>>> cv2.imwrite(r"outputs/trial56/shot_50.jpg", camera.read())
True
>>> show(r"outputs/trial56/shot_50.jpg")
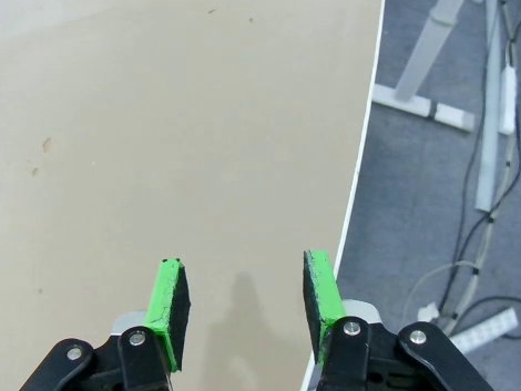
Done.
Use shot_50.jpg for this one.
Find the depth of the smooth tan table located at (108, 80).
The smooth tan table located at (108, 80) lies at roughly 282mm from the camera.
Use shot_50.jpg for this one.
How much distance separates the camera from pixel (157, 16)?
The distance from the camera to pixel (157, 16) comes out to 294mm.
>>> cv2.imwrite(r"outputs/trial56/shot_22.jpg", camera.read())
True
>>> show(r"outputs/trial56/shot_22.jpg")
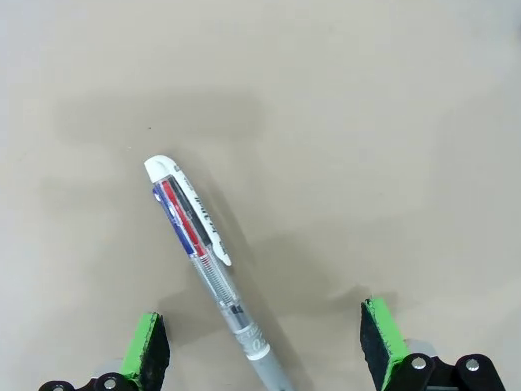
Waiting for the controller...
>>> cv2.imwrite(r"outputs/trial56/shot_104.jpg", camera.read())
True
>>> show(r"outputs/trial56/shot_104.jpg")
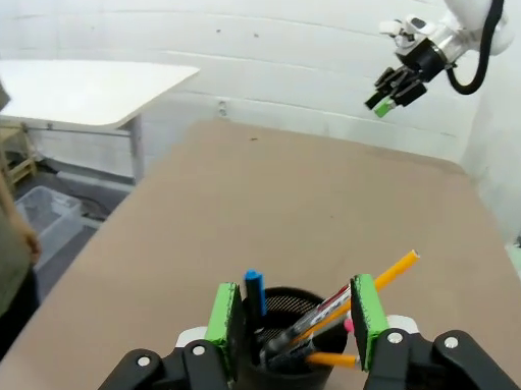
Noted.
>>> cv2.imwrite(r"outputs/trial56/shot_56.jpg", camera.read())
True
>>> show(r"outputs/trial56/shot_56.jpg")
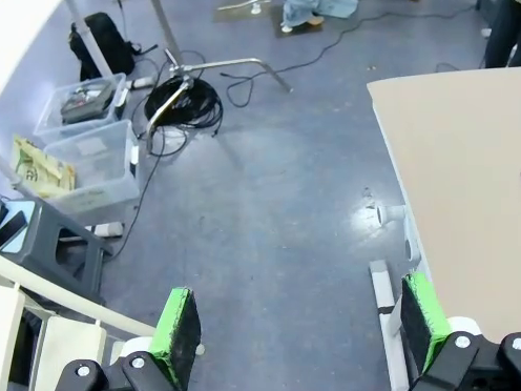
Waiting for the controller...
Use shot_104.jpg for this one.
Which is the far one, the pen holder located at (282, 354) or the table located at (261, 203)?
Of the pen holder located at (282, 354) and the table located at (261, 203), the more remote from the camera is the table.
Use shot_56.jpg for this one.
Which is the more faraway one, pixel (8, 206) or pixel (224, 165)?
Looking at pixel (8, 206) and pixel (224, 165), the one further back is pixel (224, 165).
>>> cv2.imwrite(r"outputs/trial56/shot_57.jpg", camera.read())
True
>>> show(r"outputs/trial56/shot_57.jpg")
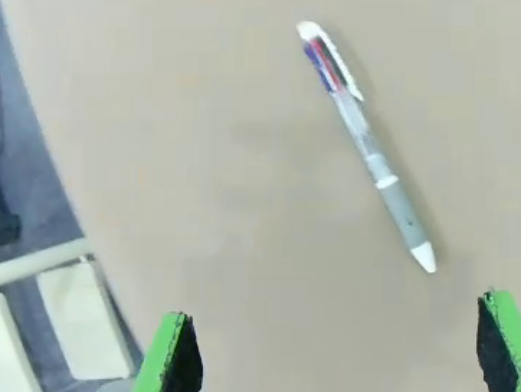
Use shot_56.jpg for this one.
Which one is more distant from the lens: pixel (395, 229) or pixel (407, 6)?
Between pixel (407, 6) and pixel (395, 229), the one that lies farther from the camera is pixel (407, 6).
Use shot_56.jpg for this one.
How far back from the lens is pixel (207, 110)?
In camera coordinates, pixel (207, 110) has a depth of 1877mm.
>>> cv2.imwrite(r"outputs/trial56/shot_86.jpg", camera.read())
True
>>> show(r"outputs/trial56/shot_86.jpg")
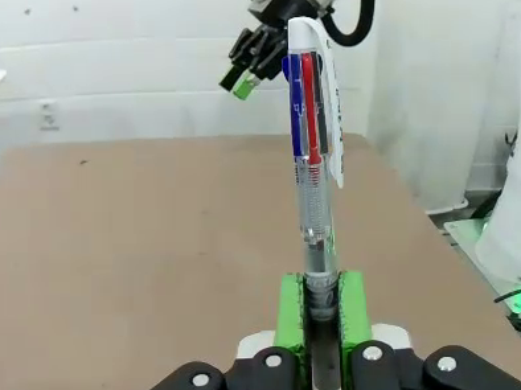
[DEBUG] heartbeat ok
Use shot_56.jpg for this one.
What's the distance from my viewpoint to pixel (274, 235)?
From where the picture was taken, pixel (274, 235) is about 1470mm away.
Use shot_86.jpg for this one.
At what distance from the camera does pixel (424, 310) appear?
Relative to the camera, pixel (424, 310) sits at a depth of 444mm.
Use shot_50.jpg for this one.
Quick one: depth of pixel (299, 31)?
The picture puts pixel (299, 31) at a depth of 280mm.
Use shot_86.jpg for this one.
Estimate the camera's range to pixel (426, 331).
The picture puts pixel (426, 331) at a depth of 422mm.
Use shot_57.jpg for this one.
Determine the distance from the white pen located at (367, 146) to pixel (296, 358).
A string stretched from the white pen located at (367, 146) to pixel (296, 358) would measure 128mm.
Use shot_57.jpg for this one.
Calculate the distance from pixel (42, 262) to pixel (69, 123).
The distance of pixel (42, 262) from pixel (69, 123) is about 913mm.
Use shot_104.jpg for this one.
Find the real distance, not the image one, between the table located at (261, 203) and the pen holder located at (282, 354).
The direct distance between the table located at (261, 203) and the pen holder located at (282, 354) works out to 316mm.
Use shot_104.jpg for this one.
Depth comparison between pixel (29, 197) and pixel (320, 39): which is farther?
Checking pixel (29, 197) against pixel (320, 39), the farther from the camera turns out to be pixel (29, 197).
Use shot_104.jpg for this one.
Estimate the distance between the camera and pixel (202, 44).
The range from the camera to pixel (202, 44) is 1630mm.
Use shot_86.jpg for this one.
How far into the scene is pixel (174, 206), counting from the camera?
Relative to the camera, pixel (174, 206) sits at a depth of 587mm.
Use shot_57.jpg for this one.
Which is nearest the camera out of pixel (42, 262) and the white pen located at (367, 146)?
Looking at pixel (42, 262) and the white pen located at (367, 146), the camera sits closer to the white pen located at (367, 146).
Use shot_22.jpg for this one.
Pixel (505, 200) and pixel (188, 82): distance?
The segment joining pixel (505, 200) and pixel (188, 82) has a length of 149mm.
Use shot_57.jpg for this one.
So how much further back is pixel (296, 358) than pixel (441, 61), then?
Relative to pixel (441, 61), pixel (296, 358) is further back by 49mm.
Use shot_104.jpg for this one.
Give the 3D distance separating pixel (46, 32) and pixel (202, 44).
Taking depth into account, pixel (46, 32) and pixel (202, 44) are 977mm apart.
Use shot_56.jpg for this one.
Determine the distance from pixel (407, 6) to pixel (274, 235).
Pixel (407, 6) and pixel (274, 235) sit about 1810mm from each other.
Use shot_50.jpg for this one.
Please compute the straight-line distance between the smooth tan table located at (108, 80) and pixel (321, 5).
Straight-line distance, the smooth tan table located at (108, 80) to pixel (321, 5): 173mm.
